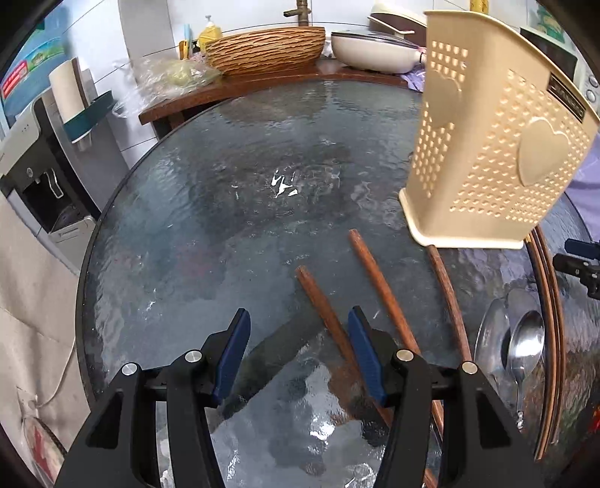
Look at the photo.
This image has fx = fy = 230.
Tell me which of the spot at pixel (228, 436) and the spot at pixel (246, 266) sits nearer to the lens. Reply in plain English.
The spot at pixel (228, 436) is nearer the lens.

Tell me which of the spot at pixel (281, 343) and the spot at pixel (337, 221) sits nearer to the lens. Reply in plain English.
The spot at pixel (281, 343) is nearer the lens.

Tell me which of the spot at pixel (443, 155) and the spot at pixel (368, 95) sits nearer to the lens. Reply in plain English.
The spot at pixel (443, 155) is nearer the lens.

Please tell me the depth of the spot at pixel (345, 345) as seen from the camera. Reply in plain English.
Around 11.9 cm.

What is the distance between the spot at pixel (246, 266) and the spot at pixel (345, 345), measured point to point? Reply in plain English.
Best guess: 8.3 cm.

